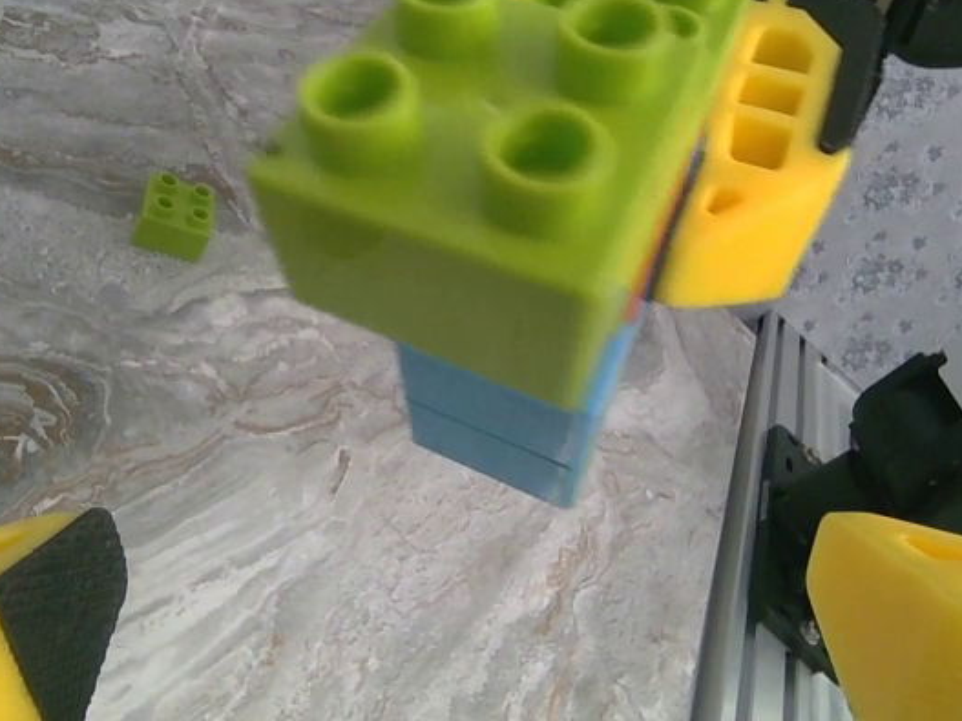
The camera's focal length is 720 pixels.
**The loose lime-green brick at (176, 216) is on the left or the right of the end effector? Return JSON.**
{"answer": "left"}

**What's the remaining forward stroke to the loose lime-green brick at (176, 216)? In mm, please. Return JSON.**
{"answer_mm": 240}

